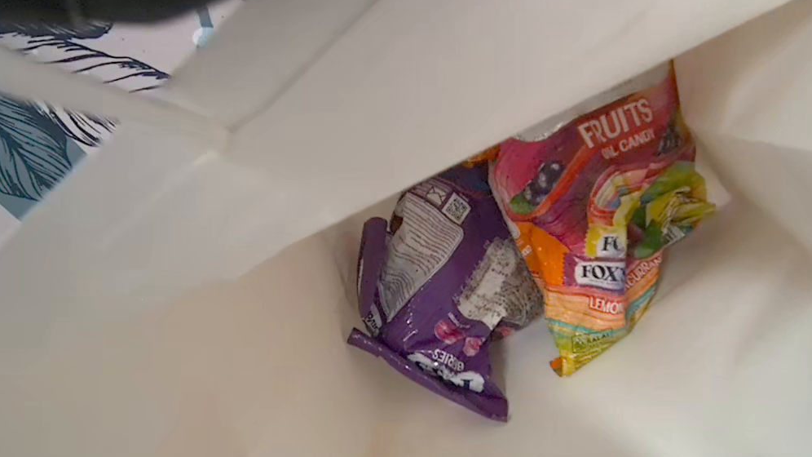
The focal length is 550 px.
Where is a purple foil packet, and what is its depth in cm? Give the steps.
Location: (439, 299)
Endpoints: (415, 380), (488, 167)
Size in the image = √((488 − 415)² + (380 − 167)²) = 225 px
Real size ≈ 10.7 cm
Depth = focal length × real size / size in the image = 550 × 10.7 / 225 = 26.2 cm
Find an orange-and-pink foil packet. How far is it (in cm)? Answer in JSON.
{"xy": [600, 222], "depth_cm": 25.0}
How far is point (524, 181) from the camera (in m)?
0.255
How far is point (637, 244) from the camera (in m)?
0.257
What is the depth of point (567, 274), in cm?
25.9
